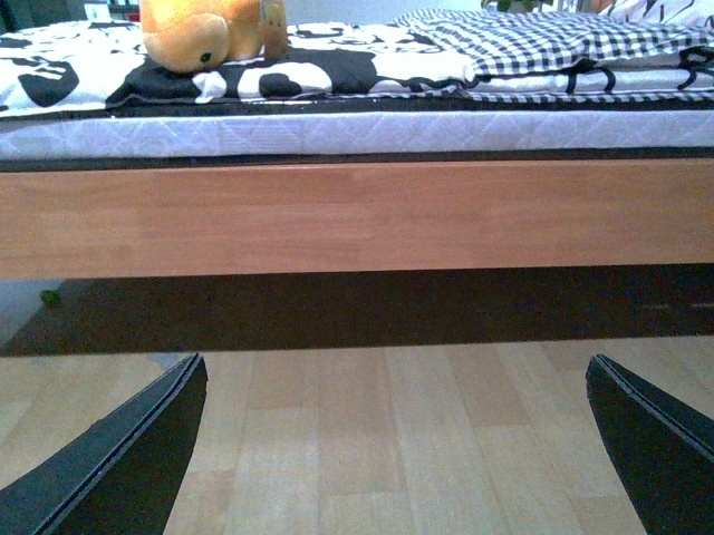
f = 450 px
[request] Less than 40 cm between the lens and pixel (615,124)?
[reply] Nope.
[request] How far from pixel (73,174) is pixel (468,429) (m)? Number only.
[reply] 0.725
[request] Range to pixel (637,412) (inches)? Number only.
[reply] 3.3
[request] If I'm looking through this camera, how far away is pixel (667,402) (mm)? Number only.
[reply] 82
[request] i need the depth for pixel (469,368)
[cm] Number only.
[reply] 90.2
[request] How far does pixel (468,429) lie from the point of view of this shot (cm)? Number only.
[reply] 76.0
